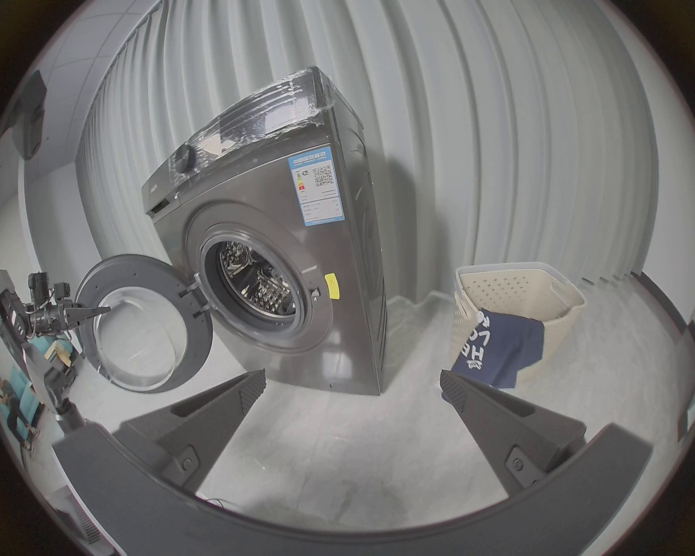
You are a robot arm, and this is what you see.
Question: How far away from the viewer does the spot at (257,385) sit in m?
Answer: Around 0.085 metres

Question: Would you say the spot at (459,399) is behind the spot at (486,161), depth-wise, from the camera's view? Yes or no?
Answer: No

Question: the spot at (474,315) further than 0.3 metres from cam
Yes or no?
Answer: Yes

Question: In this image, which is closer: the spot at (312,439) or the spot at (472,350)?
Answer: The spot at (472,350)

Question: Can you tell how far the spot at (272,244) is from the camera in m?
Answer: Around 0.344 metres

Question: In three-dimensional space, how far apart are the spot at (272,244) and the spot at (312,439) in m?
Answer: Around 0.605 metres

Question: How far apart are the spot at (486,161) and the spot at (472,350) in real space, point to point in m?
Answer: Around 0.732 metres

